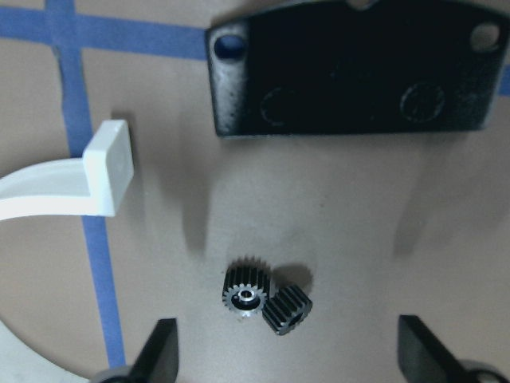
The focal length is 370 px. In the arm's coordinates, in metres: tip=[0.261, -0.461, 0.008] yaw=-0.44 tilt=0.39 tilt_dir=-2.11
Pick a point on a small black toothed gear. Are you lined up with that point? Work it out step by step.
Small black toothed gear: at (248, 294)
Where the gripper would land: (285, 320)
Offset right in the picture ~ -0.016 m
Offset up in the picture ~ 0.007 m
Picture right, in the arm's axes = (cos(yaw), sin(yaw)) = (cos(-0.44), sin(-0.44)) = (0.905, -0.426)
Picture up, in the arm's axes = (-sin(yaw), cos(yaw)) = (0.426, 0.905)
Move = offset right * picture right + offset up * picture up = -0.016 * (0.905, -0.426) + 0.007 * (0.426, 0.905) = (-0.011, 0.013) m
New position = tip + move = (0.261, -0.461) + (-0.011, 0.013) = (0.250, -0.448) m
Distance to move = sqrt((-0.011)**2 + 0.013**2) = 0.017 m
Lined up (within 0.02 m)? 0.017 < 0.02, so yes
